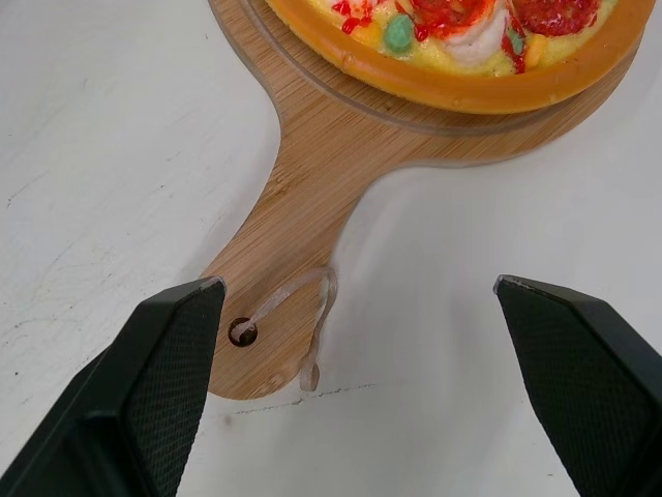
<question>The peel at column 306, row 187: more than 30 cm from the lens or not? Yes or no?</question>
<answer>No.</answer>
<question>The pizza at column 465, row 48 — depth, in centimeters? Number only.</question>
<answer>14.0</answer>
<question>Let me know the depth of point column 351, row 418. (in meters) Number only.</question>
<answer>0.142</answer>
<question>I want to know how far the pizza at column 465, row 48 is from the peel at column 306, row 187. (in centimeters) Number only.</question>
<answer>7.4</answer>
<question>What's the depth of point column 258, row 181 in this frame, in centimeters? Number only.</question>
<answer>15.1</answer>
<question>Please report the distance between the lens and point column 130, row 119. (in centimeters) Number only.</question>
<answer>14.7</answer>
